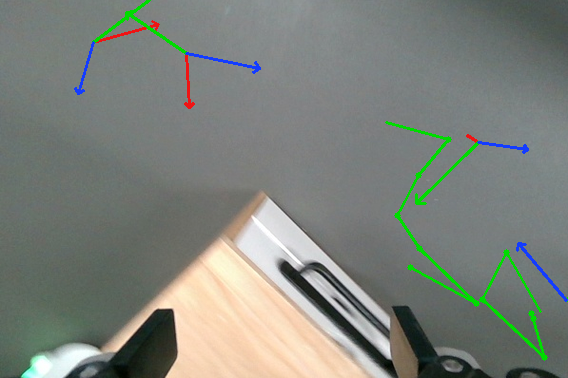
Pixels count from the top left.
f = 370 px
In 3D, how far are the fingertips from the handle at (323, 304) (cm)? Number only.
25

